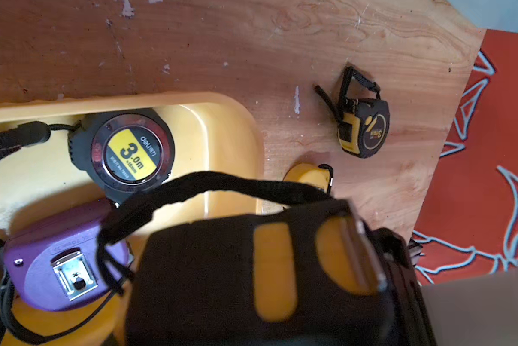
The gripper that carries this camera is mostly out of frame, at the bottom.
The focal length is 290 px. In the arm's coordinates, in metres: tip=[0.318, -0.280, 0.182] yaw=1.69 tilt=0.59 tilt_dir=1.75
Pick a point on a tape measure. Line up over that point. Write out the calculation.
Tape measure: at (122, 144)
Where the gripper would land: (130, 174)
Offset right in the picture ≈ -0.002 m
Offset up in the picture ≈ 0.020 m
Picture right, in the arm's axes = (cos(yaw), sin(yaw)) = (cos(1.69), sin(1.69)) = (-0.119, 0.993)
Picture up, in the arm's axes = (-sin(yaw), cos(yaw)) = (-0.993, -0.119)
Move = offset right × picture right + offset up × picture up = -0.002 × (-0.119, 0.993) + 0.020 × (-0.993, -0.119) = (-0.020, -0.004) m
Goal = tip + move = (0.318, -0.280) + (-0.020, -0.004) = (0.298, -0.284) m
Length of the move = √((-0.020)² + (-0.004)²) = 0.02040 m
Lined up already (within 0.02 m)? 0.02040 ≥ 0.02, so no
